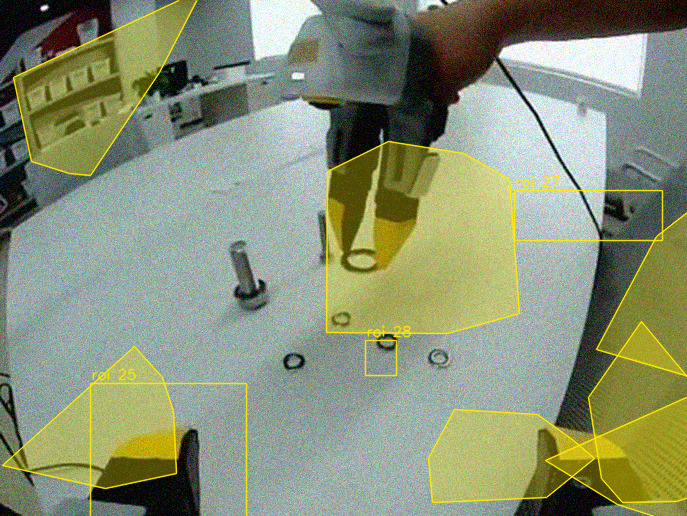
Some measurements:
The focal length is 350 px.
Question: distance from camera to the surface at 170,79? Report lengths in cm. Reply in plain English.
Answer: The camera depth at the surface at 170,79 is 241.2 centimetres.

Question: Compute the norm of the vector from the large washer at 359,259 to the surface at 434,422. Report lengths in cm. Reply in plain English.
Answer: In the real scene, the large washer at 359,259 and the surface at 434,422 are separated by 21.1 centimetres, point to point.

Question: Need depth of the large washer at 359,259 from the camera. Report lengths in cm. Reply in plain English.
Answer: The camera sees the large washer at 359,259 at a depth of 39.5 centimetres.

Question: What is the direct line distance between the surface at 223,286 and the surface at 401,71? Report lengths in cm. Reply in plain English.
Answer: A string stretched from the surface at 223,286 to the surface at 401,71 would measure 28.9 centimetres.

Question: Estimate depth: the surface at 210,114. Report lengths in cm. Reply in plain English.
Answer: Measured from the camera, the surface at 210,114 is 298.9 centimetres away.

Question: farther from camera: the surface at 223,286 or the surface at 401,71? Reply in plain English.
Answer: Checking the surface at 223,286 against the surface at 401,71, the farther from the camera turns out to be the surface at 223,286.

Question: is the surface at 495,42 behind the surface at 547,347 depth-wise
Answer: No.

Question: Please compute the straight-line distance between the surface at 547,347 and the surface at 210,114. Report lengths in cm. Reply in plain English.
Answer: Taking depth into account, the surface at 547,347 and the surface at 210,114 are 342.2 centimetres apart.

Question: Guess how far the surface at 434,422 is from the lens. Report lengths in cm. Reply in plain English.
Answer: The camera sees the surface at 434,422 at a depth of 22.6 centimetres.

